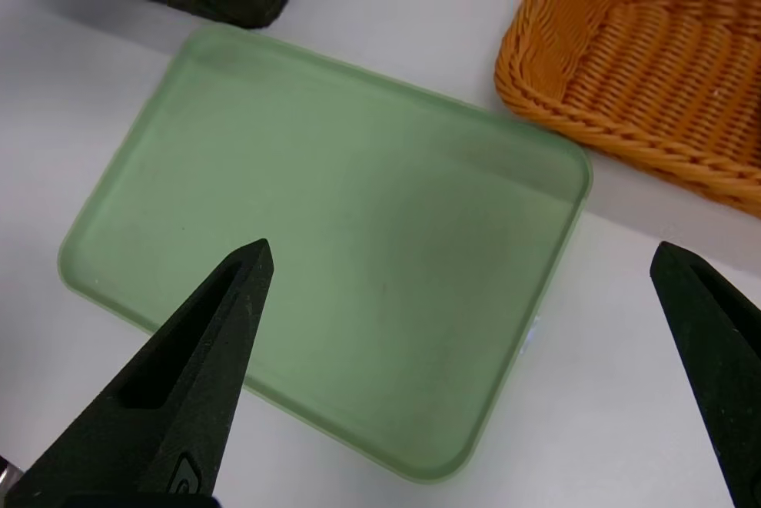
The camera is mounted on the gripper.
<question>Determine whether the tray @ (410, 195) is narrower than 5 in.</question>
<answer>no</answer>
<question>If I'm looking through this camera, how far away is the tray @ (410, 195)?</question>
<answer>389 mm</answer>
